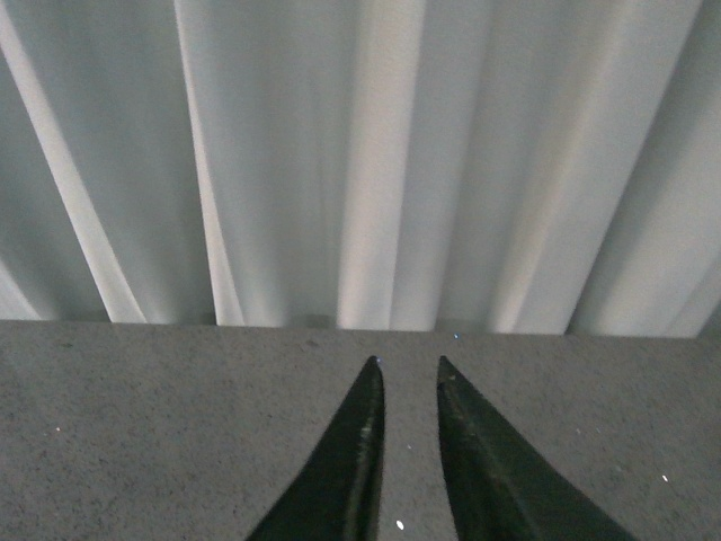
### Estimate the real-world distance between the surface at (163, 347) and the surface at (474, 445).
A: 51.3 cm
B: 28.9 cm
A

### Estimate the real-world distance between the surface at (535, 232) and the surface at (150, 49).
A: 40.2 cm
B: 18.7 cm
C: 8.7 cm
D: 86.3 cm
A

### Estimate the real-world distance between the surface at (186, 130) and the surface at (475, 306).
A: 38.2 cm
B: 74.3 cm
A

### Depth of the surface at (150, 49) from the viewer?
A: 38.8 cm
B: 18.6 cm
A

### How far does the camera sit from the surface at (186, 130)?
A: 43.9 cm
B: 27.9 cm
A

### Between the surface at (474, 445) and the surface at (163, 347), which is at greater depth?
A: the surface at (474, 445)
B: the surface at (163, 347)
B

### What's the distance from my viewpoint to the surface at (475, 306)?
A: 101.0 cm
B: 55.9 cm
B

### Range to the surface at (535, 232)?
A: 46.3 cm
B: 25.9 cm
A

